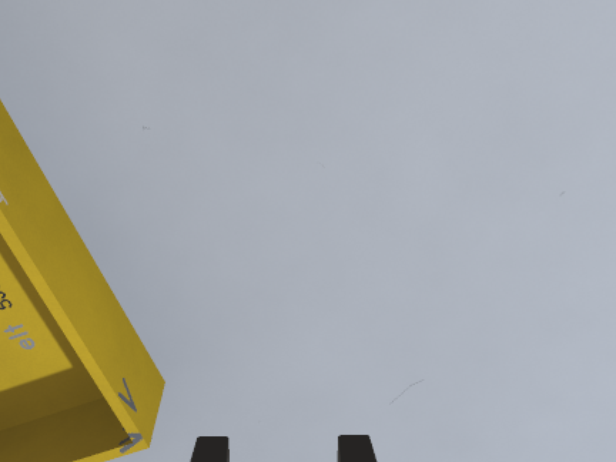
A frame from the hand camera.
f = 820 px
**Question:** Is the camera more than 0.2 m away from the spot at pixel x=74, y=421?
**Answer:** yep

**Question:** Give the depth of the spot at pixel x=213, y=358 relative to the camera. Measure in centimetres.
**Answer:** Around 29.0 cm.

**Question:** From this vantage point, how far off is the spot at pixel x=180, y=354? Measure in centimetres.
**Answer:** About 28.9 cm.

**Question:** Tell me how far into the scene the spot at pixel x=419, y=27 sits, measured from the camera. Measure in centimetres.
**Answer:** That's 23.6 cm.

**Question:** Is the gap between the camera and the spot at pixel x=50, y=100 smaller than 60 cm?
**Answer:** yep

